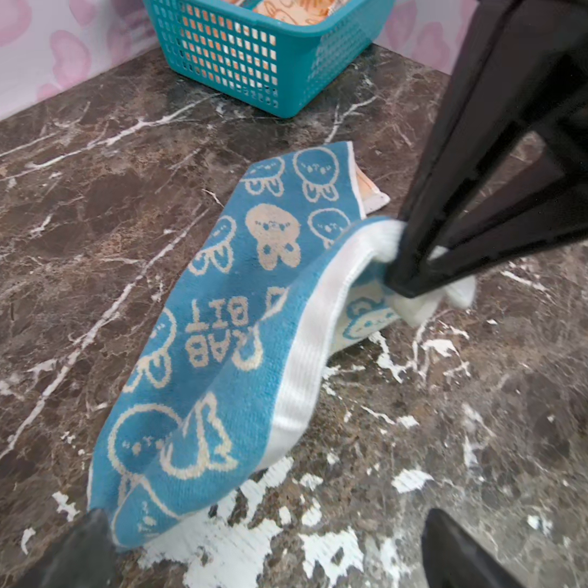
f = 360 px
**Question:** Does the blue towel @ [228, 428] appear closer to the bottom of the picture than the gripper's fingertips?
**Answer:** no

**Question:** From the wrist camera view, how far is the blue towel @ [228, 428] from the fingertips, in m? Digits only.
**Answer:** 0.052

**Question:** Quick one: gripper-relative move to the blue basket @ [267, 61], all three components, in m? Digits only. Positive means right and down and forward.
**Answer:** (+0.011, -0.145, +0.401)

